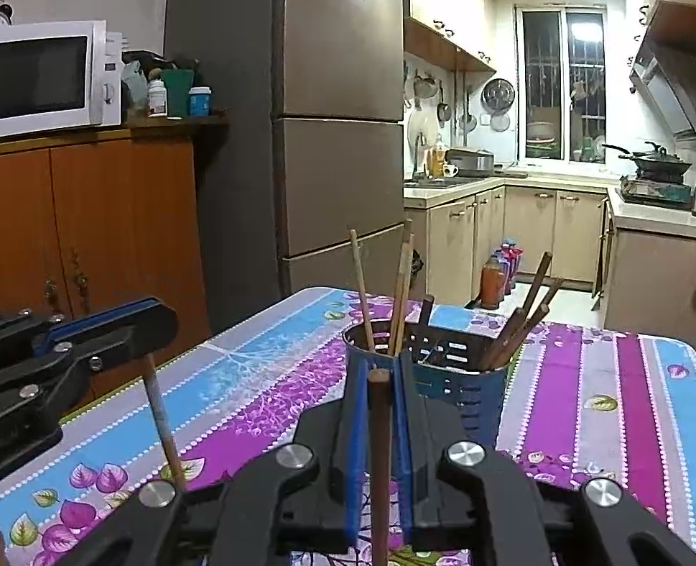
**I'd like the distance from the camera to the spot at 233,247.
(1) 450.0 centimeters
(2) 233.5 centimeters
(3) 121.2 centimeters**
(3)

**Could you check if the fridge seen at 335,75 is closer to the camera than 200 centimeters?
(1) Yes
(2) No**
(1)

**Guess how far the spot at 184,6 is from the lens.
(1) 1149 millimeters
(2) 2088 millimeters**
(1)

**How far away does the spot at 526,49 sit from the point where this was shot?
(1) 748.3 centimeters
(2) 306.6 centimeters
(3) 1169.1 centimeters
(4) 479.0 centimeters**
(2)

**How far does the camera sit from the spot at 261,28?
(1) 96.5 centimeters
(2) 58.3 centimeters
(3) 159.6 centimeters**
(1)

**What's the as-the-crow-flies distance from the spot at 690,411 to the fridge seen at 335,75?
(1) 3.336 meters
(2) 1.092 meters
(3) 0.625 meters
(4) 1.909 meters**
(2)

